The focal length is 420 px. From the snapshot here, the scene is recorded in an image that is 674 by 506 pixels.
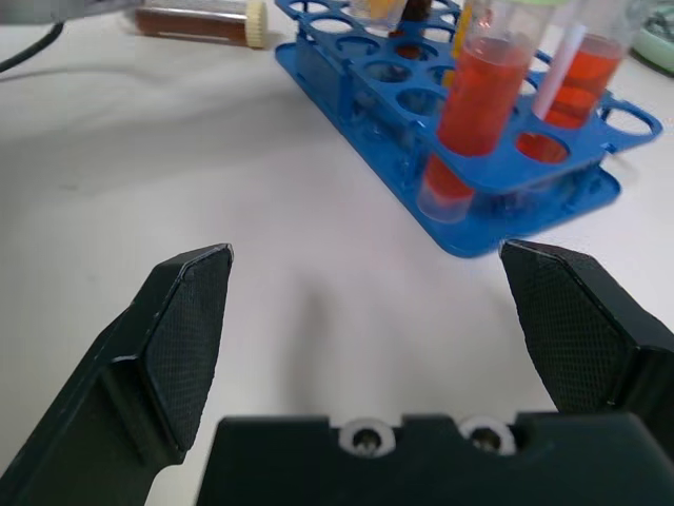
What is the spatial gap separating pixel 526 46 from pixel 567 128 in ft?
0.244

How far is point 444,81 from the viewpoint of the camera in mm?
237

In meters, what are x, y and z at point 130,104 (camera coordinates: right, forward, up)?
(-0.130, 0.263, 0.094)

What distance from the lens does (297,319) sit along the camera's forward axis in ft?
0.546

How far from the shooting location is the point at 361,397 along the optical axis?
14.7 centimetres

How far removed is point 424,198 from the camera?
0.210m

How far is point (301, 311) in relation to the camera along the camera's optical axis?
16.9 centimetres

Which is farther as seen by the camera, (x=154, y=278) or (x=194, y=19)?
(x=194, y=19)

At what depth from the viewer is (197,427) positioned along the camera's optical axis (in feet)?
0.250

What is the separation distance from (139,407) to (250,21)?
12.88 inches

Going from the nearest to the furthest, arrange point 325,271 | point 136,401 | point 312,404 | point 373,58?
point 136,401 < point 312,404 < point 325,271 < point 373,58

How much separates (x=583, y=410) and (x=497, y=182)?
0.397 feet

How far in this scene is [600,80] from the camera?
191mm

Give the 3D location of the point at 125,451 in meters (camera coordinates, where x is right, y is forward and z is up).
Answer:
(-0.031, 0.062, -0.030)

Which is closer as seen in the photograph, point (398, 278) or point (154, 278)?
point (154, 278)

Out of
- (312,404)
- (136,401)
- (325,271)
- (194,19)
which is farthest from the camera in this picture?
(194,19)

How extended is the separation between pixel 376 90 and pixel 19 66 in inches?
9.83

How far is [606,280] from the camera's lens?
0.073 m

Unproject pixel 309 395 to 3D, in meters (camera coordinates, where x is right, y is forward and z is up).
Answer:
(-0.009, 0.146, -0.051)

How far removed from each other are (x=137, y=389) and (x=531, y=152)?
0.207 m

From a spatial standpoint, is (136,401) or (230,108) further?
(230,108)

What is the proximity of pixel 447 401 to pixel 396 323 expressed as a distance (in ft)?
0.117

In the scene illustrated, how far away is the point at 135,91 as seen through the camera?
0.901ft
